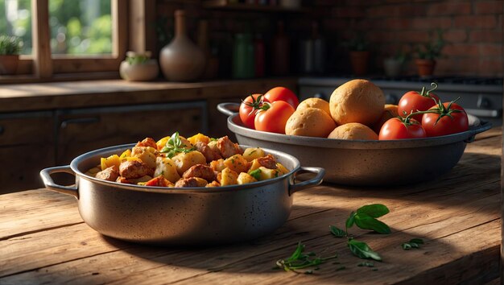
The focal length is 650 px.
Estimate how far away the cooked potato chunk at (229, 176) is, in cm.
86.9
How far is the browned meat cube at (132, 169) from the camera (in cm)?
88.9
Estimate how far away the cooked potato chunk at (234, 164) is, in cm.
94.4
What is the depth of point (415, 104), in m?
1.265
